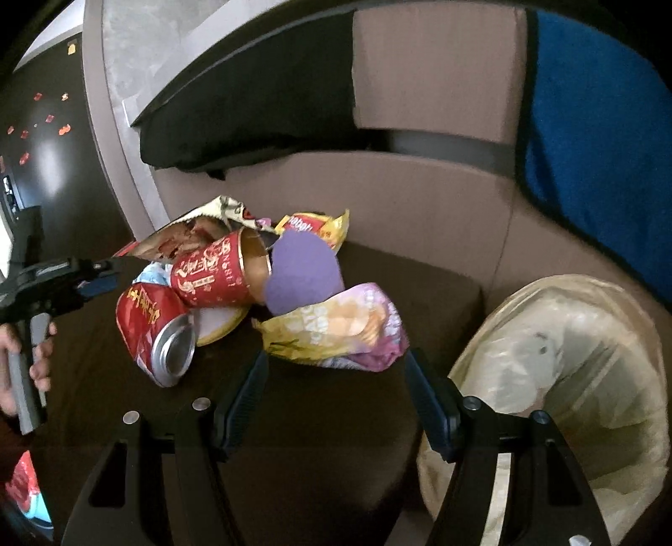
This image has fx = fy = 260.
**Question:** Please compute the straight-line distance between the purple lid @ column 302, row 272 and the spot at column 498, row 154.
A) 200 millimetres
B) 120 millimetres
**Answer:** A) 200 millimetres

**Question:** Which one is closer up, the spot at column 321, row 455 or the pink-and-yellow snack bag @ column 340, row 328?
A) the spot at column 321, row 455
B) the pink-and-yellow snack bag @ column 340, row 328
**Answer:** A) the spot at column 321, row 455

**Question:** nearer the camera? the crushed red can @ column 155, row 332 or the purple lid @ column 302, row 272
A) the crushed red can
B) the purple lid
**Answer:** A) the crushed red can

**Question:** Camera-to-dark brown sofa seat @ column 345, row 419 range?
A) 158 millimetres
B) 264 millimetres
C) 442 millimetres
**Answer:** A) 158 millimetres

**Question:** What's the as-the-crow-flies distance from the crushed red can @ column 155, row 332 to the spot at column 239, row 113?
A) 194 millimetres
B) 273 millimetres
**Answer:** B) 273 millimetres

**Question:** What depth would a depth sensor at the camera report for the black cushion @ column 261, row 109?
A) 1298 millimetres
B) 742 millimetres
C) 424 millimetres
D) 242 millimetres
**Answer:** D) 242 millimetres

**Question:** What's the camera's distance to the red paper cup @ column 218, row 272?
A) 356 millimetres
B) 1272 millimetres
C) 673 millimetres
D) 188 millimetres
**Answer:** D) 188 millimetres

